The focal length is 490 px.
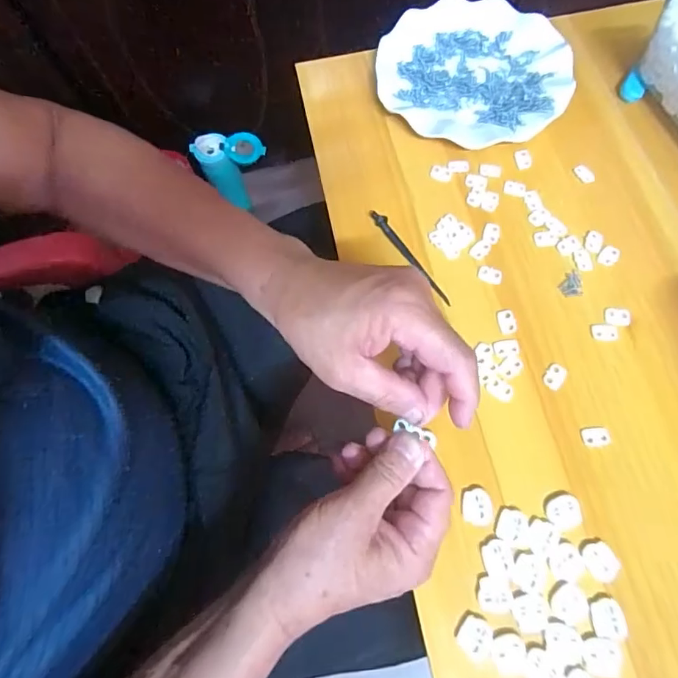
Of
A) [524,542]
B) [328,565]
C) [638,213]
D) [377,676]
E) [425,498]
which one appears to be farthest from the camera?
[377,676]

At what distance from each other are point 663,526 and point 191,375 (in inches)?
15.42

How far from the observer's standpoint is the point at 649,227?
0.408 meters

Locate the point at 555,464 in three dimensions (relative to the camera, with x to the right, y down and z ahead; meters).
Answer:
(0.156, 0.086, 0.362)

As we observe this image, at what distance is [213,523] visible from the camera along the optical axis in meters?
0.432

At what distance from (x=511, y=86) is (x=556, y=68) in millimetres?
44

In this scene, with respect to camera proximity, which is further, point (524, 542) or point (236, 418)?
point (236, 418)

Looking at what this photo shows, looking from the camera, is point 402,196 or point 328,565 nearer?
point 328,565

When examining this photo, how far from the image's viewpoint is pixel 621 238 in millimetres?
404

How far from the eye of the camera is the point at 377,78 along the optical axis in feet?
1.434

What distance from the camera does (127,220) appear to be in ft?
1.082

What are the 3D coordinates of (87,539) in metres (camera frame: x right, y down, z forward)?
(-0.150, 0.116, 0.311)

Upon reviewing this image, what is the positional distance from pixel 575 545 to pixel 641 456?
3.16 inches

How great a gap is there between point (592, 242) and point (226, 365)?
356mm

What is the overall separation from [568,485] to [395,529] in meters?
0.144

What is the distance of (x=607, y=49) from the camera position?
1.512 ft

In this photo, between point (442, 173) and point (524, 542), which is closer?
point (524, 542)

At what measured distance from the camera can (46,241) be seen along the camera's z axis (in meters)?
0.442

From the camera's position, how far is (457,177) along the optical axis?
1.403 ft

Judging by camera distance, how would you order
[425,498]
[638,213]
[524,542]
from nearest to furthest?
[425,498] < [524,542] < [638,213]

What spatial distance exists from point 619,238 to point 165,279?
41.8cm

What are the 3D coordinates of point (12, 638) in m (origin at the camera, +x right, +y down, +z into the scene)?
(-0.167, 0.149, 0.273)

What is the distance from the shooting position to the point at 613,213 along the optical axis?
41.1cm
